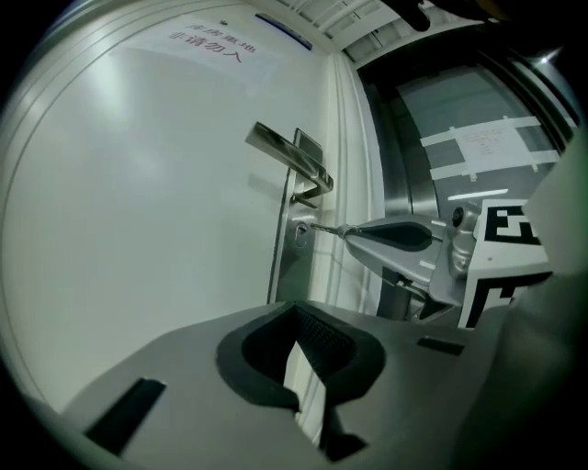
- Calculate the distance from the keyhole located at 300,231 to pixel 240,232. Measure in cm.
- My estimate is 9.0 centimetres.
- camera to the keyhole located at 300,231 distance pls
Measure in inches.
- Roughly 8.3 inches.
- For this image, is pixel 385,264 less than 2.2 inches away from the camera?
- no
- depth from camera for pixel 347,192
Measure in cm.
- The camera is 25.8 centimetres from pixel 347,192.
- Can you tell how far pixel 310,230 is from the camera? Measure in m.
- I'd say 0.222 metres.
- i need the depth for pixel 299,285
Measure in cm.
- That's 20.6 centimetres.
